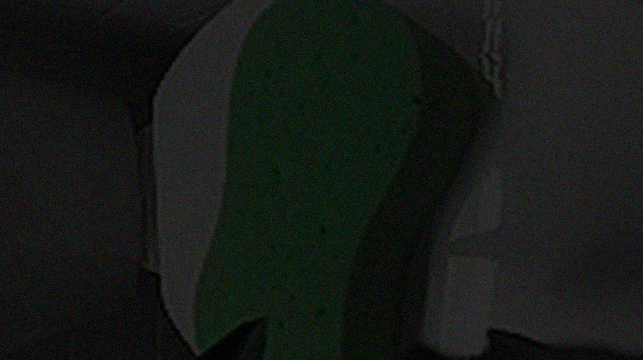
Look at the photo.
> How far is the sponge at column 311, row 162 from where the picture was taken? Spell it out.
Fifteen centimetres
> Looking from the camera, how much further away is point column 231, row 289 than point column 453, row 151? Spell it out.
Four centimetres
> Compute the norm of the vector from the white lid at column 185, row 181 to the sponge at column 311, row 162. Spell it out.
Twenty-four centimetres
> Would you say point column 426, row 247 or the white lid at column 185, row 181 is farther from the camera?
The white lid at column 185, row 181
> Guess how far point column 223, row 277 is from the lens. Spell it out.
Nineteen centimetres
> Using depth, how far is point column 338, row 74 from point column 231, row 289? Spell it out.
Thirteen centimetres
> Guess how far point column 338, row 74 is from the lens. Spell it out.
Fourteen centimetres
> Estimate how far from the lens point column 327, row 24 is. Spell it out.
Fourteen centimetres
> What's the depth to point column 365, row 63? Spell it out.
Thirteen centimetres
